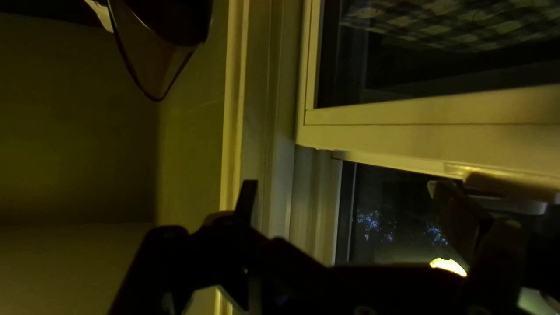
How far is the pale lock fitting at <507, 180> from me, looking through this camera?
14.0 cm

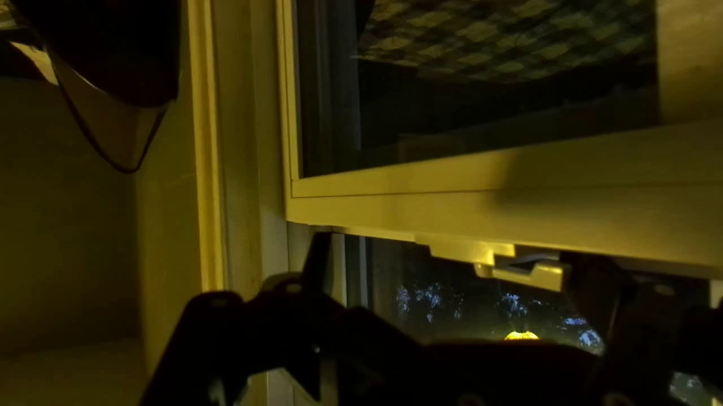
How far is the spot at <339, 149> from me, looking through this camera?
33.5 cm

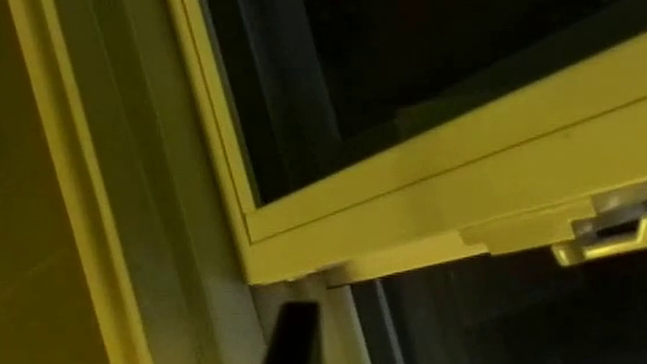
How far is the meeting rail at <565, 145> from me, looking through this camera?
22.1 cm

